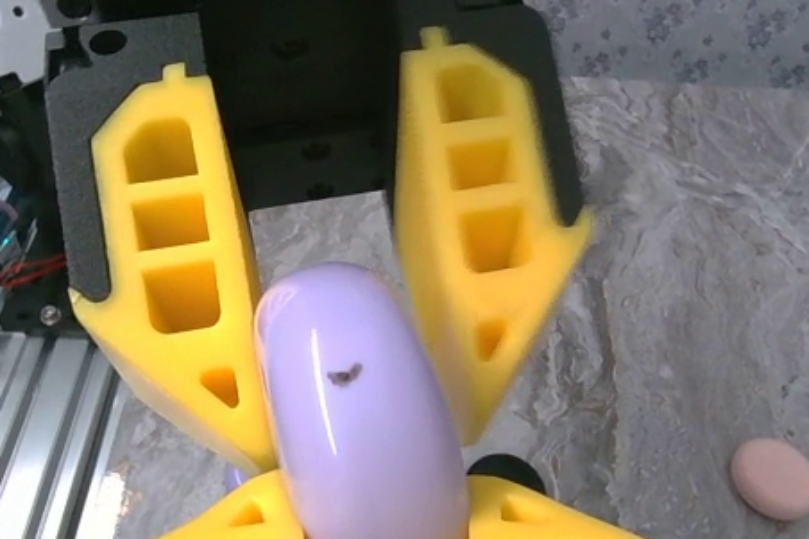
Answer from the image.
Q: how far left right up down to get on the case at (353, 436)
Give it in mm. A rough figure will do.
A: 4 left; 24 up
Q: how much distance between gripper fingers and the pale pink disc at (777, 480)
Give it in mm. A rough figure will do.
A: 412
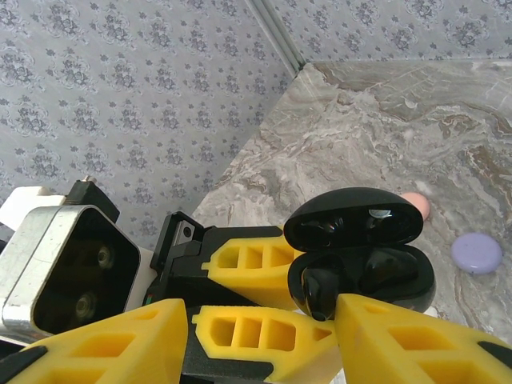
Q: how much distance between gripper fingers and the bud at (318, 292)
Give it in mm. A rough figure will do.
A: 22
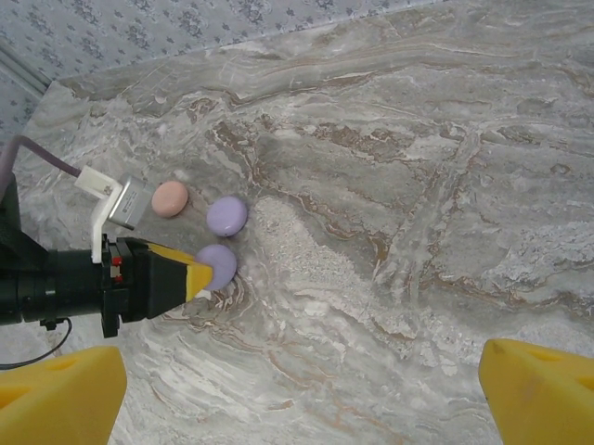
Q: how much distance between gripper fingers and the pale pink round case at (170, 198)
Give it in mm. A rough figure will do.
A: 407
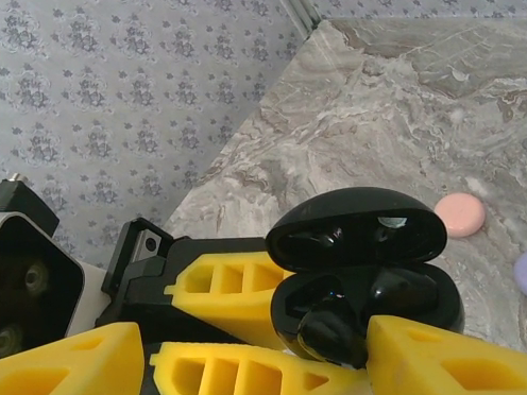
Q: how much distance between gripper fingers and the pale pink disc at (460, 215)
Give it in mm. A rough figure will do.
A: 401
